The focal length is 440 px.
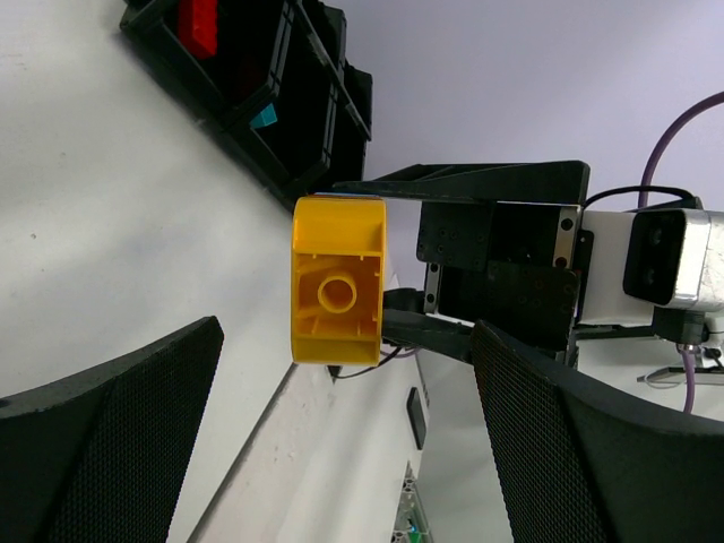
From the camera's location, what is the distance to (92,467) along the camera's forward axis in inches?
3.19

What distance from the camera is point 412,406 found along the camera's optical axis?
105.6 centimetres

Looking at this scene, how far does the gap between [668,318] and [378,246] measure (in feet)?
0.488

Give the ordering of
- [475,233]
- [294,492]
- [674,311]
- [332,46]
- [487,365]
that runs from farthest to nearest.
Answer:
[332,46], [294,492], [475,233], [674,311], [487,365]

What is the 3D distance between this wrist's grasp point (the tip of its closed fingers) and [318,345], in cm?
1.3

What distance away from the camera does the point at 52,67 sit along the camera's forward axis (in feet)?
1.002

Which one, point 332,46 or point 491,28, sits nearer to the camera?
point 332,46

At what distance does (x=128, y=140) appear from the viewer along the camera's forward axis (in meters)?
0.361

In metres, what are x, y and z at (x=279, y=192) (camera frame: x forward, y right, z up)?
(0.533, -0.097, 0.098)

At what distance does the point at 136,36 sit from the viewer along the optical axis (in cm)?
34.2

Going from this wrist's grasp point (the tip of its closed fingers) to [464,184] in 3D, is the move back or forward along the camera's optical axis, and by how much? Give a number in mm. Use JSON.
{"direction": "forward", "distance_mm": 73}

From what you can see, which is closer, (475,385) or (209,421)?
(209,421)

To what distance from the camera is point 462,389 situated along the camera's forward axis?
1.159 metres

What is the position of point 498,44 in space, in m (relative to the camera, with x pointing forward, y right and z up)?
(0.704, 0.221, 0.369)

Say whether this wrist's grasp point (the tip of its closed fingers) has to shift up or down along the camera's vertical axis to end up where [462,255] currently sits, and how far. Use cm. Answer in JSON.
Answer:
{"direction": "up", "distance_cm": 2.9}

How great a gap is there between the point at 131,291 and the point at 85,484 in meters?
0.304

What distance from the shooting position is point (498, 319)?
0.812 feet

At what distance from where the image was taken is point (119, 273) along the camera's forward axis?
342 mm

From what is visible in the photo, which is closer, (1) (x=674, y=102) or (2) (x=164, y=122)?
(2) (x=164, y=122)

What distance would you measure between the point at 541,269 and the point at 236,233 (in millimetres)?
348

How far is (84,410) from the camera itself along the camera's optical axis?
0.078 metres

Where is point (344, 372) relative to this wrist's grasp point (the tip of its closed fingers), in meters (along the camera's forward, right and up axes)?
(0.578, -0.020, -0.144)

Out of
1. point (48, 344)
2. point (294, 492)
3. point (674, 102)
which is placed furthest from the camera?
point (674, 102)

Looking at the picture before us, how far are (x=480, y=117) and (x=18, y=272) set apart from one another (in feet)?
2.321

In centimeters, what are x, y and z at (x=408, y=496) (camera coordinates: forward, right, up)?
(96.9, 10.7, -48.8)

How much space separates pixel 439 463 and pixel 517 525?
1256mm

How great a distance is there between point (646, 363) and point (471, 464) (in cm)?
52.5
